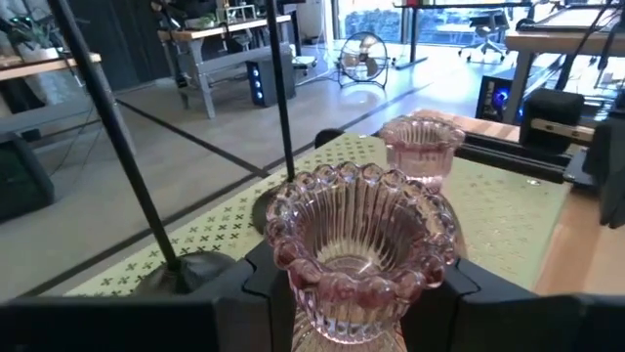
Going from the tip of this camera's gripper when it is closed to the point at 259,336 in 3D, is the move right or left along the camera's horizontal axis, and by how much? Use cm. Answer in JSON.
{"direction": "left", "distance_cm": 2.0}

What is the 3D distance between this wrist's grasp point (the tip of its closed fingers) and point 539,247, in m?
0.171

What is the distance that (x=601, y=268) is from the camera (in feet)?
1.180

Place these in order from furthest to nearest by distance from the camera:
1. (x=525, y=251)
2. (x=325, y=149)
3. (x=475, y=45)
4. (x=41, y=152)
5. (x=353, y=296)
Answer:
1. (x=475, y=45)
2. (x=41, y=152)
3. (x=325, y=149)
4. (x=525, y=251)
5. (x=353, y=296)

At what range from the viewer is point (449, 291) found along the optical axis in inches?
2.44

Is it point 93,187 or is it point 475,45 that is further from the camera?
point 475,45

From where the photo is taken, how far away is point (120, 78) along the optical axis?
4508 millimetres

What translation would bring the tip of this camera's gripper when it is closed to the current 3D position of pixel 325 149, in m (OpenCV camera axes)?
(0.003, -0.054, 0.258)

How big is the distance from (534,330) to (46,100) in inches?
133.08

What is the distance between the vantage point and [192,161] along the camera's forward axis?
2.627m

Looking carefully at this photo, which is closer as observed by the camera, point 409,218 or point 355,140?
point 409,218

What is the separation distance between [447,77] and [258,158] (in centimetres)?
283.4

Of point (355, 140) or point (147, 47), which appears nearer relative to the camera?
point (355, 140)

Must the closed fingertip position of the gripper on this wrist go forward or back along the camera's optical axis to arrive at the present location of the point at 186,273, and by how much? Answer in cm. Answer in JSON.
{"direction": "forward", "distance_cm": 6.2}

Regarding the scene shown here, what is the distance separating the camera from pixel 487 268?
19.8 cm

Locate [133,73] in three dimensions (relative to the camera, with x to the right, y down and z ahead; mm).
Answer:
(-2654, -1548, 4593)

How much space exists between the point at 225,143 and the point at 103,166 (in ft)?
3.444

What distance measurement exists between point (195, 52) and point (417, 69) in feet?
9.650

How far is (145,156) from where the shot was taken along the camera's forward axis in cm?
280.2

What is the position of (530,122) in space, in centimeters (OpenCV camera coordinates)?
(19.7, -5.2, 28.6)

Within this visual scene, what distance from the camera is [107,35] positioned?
166.21 inches

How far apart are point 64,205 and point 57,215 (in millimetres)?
110

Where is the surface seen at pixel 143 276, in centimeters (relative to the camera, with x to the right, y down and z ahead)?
(-12.0, 6.7, 21.9)

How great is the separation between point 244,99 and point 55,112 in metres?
2.038

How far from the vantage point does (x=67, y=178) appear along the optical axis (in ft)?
8.450

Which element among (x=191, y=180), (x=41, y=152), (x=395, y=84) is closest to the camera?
(x=191, y=180)

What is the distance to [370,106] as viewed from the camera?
10.945 ft
